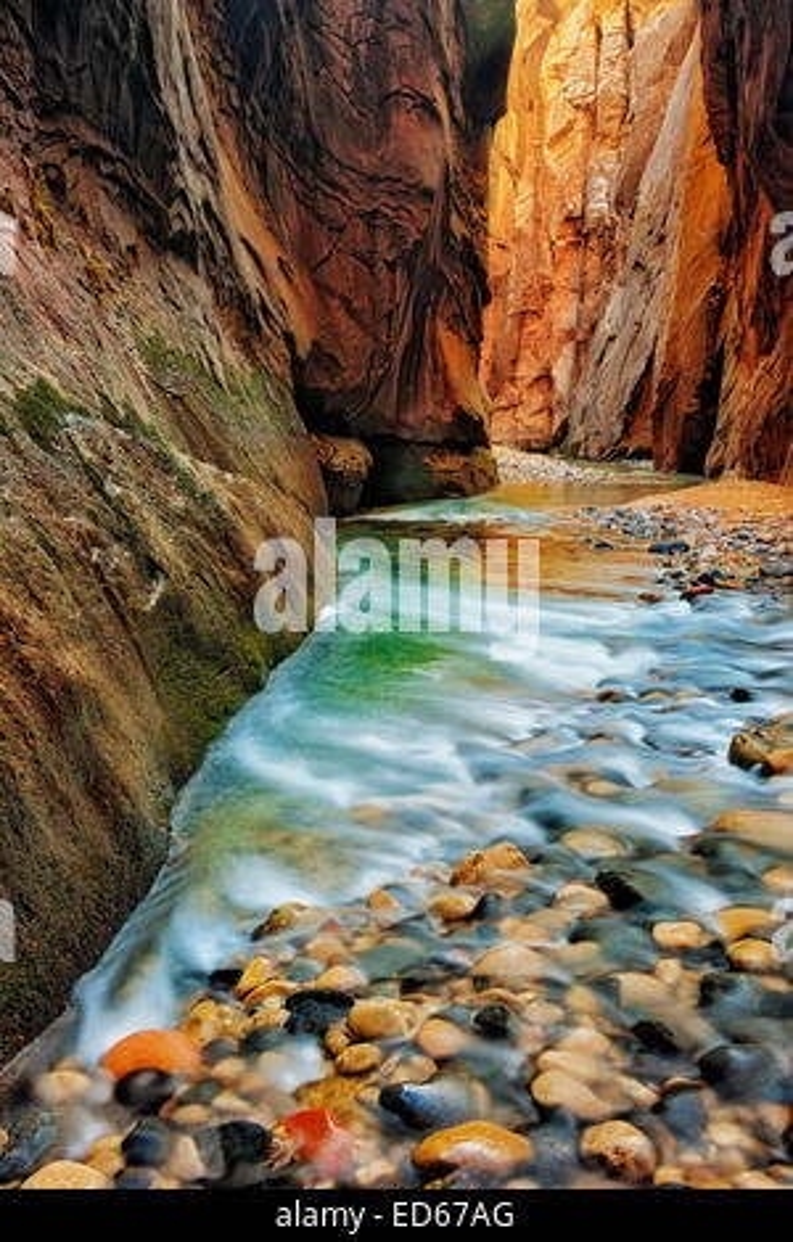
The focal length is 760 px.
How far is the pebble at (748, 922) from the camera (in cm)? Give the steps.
Opposite edges: (719, 928), (775, 914)
Actual span ≈ 12.7 cm
Span in pixels = √((775 - 719)² + (928 - 914)²) = 58 px
Depth = focal length × actual span / span in pixels = 760 × 12.7 / 58 = 166.4 cm
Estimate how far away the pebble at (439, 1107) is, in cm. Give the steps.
Opposite edges: (381, 1108), (484, 1094)
Actual span ≈ 16.7 cm
Span in pixels = √((484 - 381)² + (1108 - 1094)²) = 104 px
Depth = focal length × actual span / span in pixels = 760 × 16.7 / 104 = 122.0 cm
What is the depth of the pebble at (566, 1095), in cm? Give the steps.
Opposite edges: (531, 1083), (613, 1109)
Actual span ≈ 13.6 cm
Span in pixels = √((613 - 531)² + (1109 - 1083)²) = 86 px
Depth = focal length × actual span / span in pixels = 760 × 13.6 / 86 = 120.2 cm
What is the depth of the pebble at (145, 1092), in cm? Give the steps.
Opposite edges: (113, 1092), (175, 1092)
Actual span ≈ 10.5 cm
Span in pixels = 175 - 113 = 62 px
Depth = focal length × actual span / span in pixels = 760 × 10.5 / 62 = 128.7 cm
